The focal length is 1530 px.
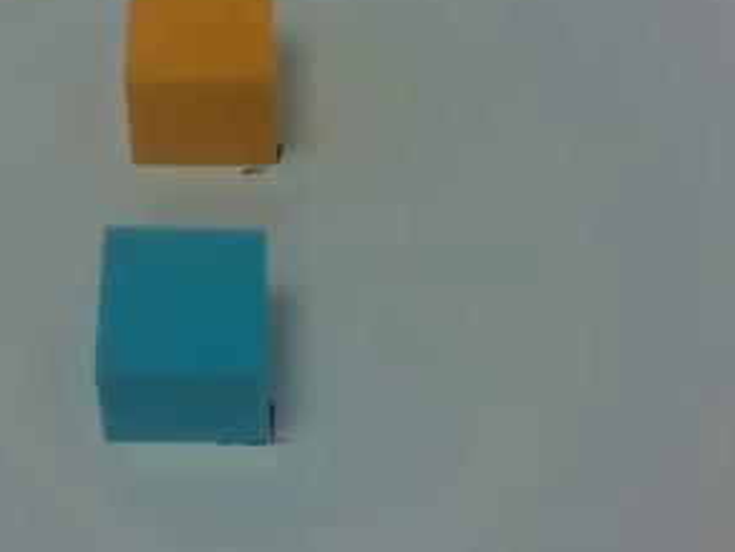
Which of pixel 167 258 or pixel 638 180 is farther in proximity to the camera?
pixel 638 180

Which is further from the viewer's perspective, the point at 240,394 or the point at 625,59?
the point at 625,59

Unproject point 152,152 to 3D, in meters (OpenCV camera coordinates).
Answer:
(-0.061, -0.035, 0.434)

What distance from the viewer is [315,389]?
0.406 m

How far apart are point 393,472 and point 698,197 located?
125mm

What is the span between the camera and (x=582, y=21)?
1.579ft

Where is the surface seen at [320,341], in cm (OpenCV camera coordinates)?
(-1.2, 1.8, 41.4)

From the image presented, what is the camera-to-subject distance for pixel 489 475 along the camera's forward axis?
0.397 metres

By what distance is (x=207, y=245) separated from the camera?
380 millimetres

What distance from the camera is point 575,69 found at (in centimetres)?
47.1

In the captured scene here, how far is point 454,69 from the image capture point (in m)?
0.467

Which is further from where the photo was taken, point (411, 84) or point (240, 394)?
point (411, 84)

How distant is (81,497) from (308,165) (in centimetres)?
12.0

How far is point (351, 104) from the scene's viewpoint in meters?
0.458

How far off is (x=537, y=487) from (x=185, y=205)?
0.125 meters

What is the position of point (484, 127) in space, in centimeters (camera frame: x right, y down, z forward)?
(3.4, -4.4, 45.6)

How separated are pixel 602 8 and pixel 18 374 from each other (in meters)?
0.215

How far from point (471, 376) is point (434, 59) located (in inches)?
4.30

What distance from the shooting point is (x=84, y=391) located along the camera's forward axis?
0.400 metres

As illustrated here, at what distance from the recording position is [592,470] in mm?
400

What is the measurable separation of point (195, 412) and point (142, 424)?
0.052 feet
